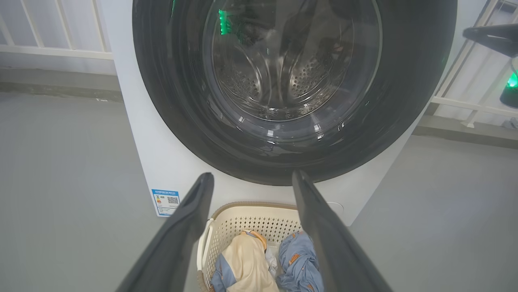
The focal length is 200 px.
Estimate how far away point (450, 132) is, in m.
1.193
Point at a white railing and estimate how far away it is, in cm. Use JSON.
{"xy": [53, 50], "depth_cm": 101.3}
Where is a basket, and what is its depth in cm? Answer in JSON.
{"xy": [251, 220], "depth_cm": 51.2}
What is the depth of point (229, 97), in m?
0.389
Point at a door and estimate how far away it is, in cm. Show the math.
Location: (174, 101)
Edge pixels: (148, 93), (432, 93)
Size in the image = 432 - 148 = 284 px
Real size ≈ 45.3 cm
Distance = focal length × real size / size in the image = 200 × 45.3 / 284 = 31.9 cm
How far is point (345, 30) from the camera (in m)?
0.323
